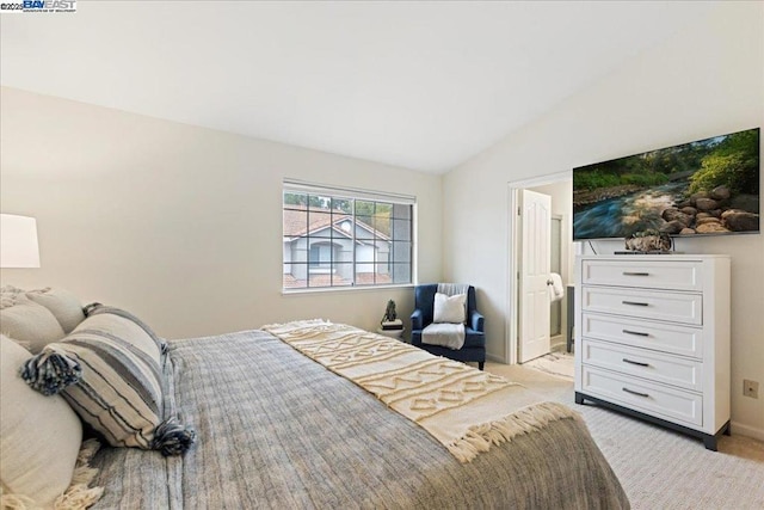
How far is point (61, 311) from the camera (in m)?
1.411
